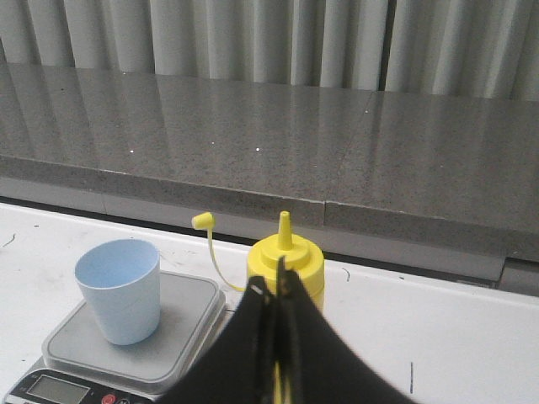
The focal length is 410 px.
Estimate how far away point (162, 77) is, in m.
1.210
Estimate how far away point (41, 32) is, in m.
1.322
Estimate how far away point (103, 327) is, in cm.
39.4
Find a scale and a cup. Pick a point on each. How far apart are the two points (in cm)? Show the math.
Scale: at (81, 369), depth ≈ 39.2 cm
Cup: at (116, 273), depth ≈ 41.5 cm
Difference across the image ≈ 8.8 cm
Depth difference = 41.5 − 39.2 = 2.3 cm
Straight-line distance = √(difference across the image² + depth difference²) = √(8.8² + 2.3²) = 9.1 cm
